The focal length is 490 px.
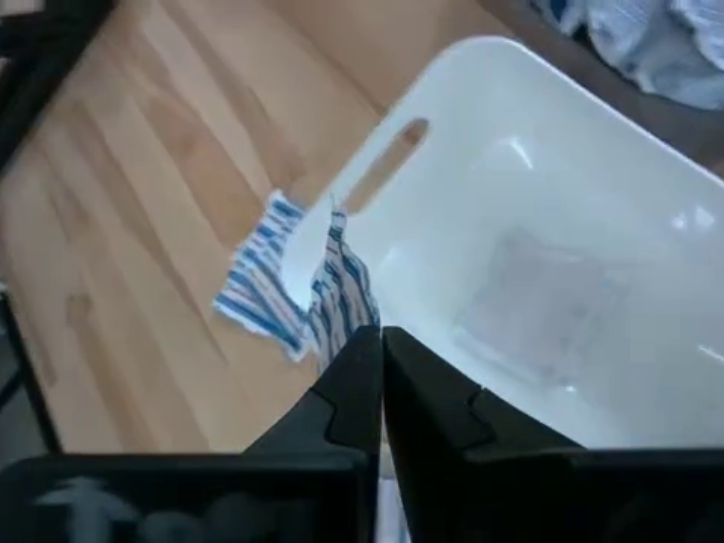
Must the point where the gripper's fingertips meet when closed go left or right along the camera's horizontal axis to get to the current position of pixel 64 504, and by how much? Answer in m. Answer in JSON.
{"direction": "left", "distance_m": 0.027}

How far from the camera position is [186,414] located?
13.51 inches

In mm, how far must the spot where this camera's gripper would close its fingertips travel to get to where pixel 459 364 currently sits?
158

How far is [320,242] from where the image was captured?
22.2cm

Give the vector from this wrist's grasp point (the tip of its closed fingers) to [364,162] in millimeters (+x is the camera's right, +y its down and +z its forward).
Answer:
(-6, -66, 104)

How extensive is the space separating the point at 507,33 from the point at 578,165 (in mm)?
87

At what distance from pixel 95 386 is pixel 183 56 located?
27.7 cm

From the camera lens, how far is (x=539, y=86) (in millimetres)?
198

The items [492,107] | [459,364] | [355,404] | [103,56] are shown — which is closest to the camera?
[355,404]

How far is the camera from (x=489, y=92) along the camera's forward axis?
0.220 m

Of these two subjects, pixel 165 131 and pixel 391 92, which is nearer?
pixel 391 92

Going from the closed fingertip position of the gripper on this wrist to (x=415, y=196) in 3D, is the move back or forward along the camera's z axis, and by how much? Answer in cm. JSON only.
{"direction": "forward", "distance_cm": 15.0}

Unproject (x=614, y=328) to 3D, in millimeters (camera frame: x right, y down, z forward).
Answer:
(116, 26, 229)

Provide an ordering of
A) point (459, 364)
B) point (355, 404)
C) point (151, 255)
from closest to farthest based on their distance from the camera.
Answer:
point (355, 404) → point (459, 364) → point (151, 255)

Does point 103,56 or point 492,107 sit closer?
point 492,107

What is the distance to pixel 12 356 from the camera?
1.482 feet

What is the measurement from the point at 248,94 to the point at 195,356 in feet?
0.631

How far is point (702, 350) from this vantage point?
0.694 feet

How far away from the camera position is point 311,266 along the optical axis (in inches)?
8.77

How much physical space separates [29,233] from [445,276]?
1.373 feet

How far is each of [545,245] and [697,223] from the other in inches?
2.48

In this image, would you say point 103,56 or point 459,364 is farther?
point 103,56

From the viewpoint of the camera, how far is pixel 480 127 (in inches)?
9.59

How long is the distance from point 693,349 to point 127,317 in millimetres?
369

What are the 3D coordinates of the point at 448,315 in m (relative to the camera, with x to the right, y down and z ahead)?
(0.046, 0.024, 0.264)

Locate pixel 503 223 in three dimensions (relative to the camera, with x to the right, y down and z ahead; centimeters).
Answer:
(7.3, -2.5, 25.6)

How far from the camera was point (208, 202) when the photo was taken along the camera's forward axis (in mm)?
356
